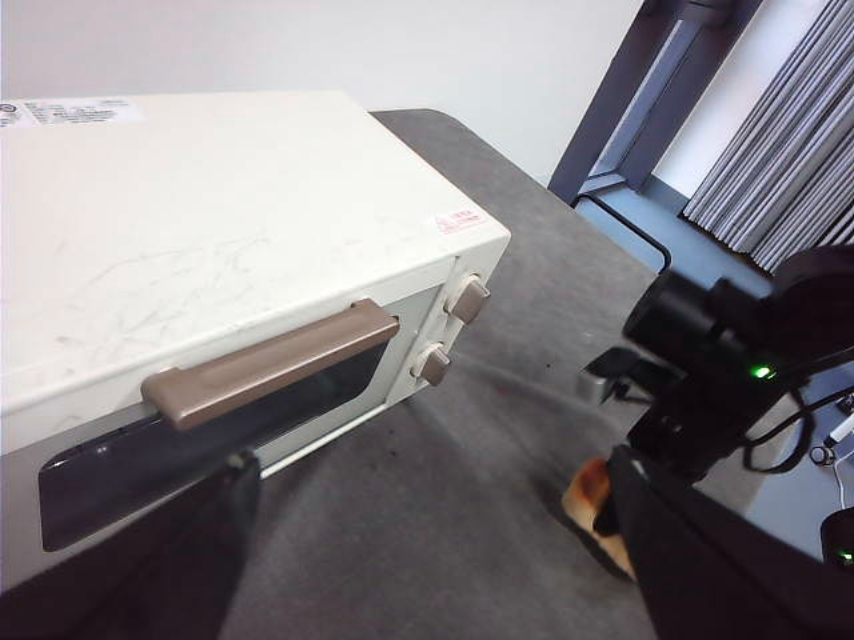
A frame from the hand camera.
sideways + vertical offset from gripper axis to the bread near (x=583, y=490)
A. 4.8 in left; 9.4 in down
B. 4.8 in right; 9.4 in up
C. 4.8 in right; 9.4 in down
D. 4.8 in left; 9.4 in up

C. 4.8 in right; 9.4 in down

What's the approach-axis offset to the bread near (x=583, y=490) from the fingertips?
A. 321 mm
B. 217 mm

A. 321 mm

